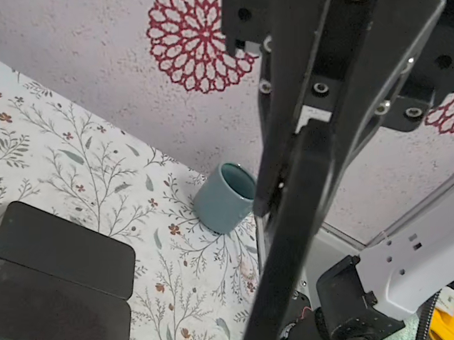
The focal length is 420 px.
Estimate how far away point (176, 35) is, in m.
0.610
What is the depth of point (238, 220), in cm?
59.2
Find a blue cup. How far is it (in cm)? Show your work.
Position in the image: (222, 204)
Edges: (202, 223), (248, 173)
Span in pixels = sqrt((248 - 202)^2 + (223 - 173)^2) = 68 px
Actual span: about 9.7 cm
Distance from the camera = focal length * actual span / span in pixels = 420 * 9.7 / 68 = 59.9 cm
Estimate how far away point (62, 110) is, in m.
0.585
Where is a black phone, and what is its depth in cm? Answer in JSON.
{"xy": [35, 310], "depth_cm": 38.2}
